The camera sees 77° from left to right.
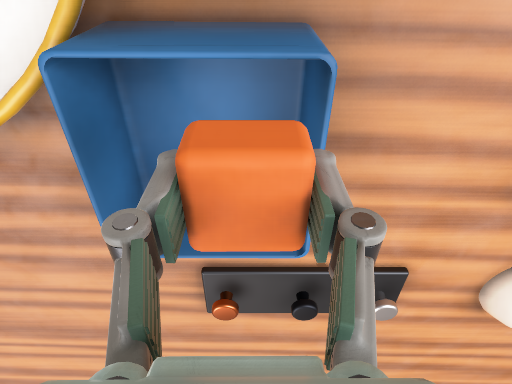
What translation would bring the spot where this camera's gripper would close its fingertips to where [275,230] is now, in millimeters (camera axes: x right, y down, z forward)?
(12, 16, -11)

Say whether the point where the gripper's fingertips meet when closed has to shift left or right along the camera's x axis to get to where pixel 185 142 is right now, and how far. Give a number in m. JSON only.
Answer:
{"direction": "left", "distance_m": 0.021}

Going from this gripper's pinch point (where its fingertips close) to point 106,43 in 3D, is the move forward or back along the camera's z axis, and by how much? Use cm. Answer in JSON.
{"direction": "forward", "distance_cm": 4.0}

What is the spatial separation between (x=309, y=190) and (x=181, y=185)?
4.6 cm

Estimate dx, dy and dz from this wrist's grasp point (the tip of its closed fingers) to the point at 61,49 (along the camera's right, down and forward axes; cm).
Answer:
(-9.7, -7.3, 2.9)

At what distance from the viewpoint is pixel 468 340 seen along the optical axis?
0.516m

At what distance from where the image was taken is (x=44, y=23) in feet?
0.732

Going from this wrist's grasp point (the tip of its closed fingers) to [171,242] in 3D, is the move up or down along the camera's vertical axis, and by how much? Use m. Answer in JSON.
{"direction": "down", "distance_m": 0.019}

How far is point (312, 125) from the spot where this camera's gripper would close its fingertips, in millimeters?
107

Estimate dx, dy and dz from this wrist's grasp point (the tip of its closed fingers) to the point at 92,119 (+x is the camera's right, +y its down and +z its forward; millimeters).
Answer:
(-109, -49, 83)

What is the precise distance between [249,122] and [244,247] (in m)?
0.050

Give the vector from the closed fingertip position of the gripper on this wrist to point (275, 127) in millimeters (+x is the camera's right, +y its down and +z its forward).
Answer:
(11, -23, -15)

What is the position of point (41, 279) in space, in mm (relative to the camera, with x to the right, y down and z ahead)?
(-281, 115, 418)

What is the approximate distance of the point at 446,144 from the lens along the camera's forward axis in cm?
30.0

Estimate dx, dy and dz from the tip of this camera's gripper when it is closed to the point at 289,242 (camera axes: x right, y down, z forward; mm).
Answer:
(17, 22, -7)

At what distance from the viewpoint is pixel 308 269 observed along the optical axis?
398mm

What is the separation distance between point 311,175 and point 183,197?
4.7 centimetres

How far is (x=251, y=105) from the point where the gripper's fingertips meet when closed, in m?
0.151

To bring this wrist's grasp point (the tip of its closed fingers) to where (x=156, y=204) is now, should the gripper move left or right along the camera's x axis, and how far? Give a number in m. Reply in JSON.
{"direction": "left", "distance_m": 0.031}

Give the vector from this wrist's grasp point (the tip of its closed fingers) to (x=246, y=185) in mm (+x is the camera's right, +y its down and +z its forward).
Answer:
(1, -1, -24)
